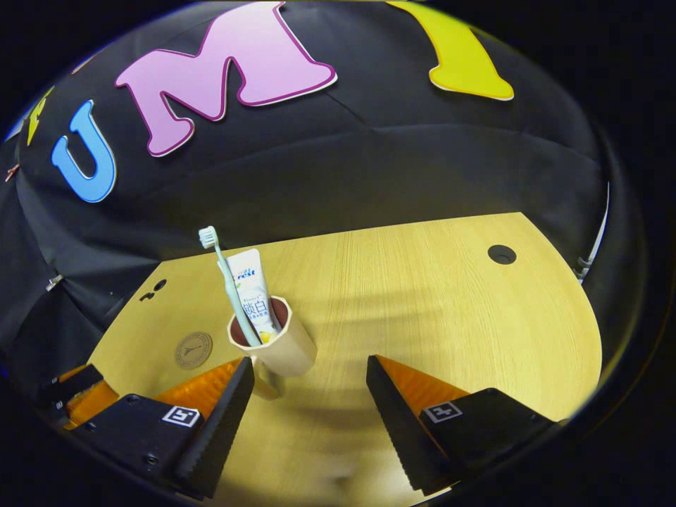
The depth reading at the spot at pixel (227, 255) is 54 centimeters.
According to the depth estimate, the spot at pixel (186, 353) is 30 centimeters from the camera.
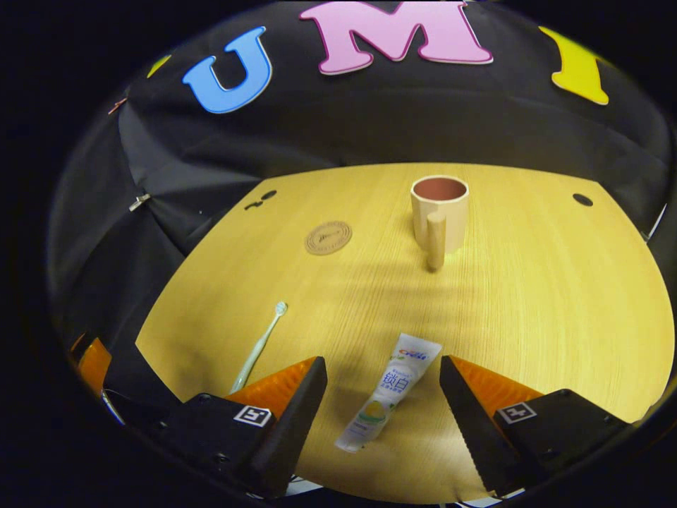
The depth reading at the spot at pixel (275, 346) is 28 centimeters.
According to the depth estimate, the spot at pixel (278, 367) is 25 centimeters from the camera.
